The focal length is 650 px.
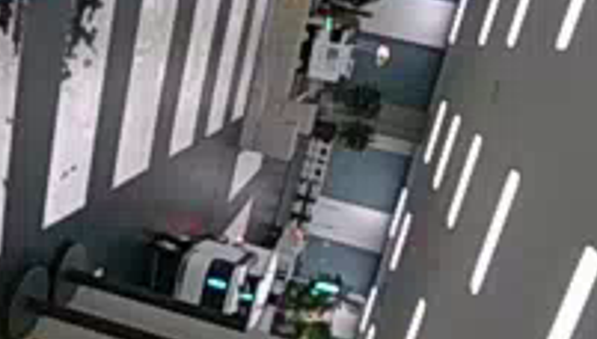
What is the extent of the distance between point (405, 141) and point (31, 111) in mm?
11677

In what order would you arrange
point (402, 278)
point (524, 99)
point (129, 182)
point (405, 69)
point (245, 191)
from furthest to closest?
point (405, 69) → point (402, 278) → point (245, 191) → point (524, 99) → point (129, 182)

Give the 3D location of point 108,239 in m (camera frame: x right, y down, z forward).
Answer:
(-1.033, 0.379, 3.385)

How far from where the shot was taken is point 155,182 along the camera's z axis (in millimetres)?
4031

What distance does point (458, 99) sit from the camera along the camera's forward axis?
1125.9 cm

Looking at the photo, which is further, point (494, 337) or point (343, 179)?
point (343, 179)

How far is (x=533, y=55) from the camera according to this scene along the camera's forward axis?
7116mm

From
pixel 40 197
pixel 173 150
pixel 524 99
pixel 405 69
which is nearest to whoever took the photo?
pixel 40 197

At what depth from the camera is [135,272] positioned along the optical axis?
407.3cm

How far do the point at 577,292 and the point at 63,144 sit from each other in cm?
322.6

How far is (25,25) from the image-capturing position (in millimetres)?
2050

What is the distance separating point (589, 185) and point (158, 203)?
283.8 cm

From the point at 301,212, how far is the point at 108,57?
11030 mm

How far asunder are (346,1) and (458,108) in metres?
2.595

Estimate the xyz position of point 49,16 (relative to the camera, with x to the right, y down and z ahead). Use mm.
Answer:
(-875, -539, 2200)

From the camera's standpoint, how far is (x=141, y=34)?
3.114m

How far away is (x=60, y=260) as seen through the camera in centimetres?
277.0

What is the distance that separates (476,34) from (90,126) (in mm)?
9526

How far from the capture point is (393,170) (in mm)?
13589

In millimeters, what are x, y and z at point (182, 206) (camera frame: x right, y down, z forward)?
(-909, 291, 4957)

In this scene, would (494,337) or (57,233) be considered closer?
(57,233)

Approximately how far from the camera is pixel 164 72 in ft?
11.970

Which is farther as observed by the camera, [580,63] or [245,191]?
[245,191]
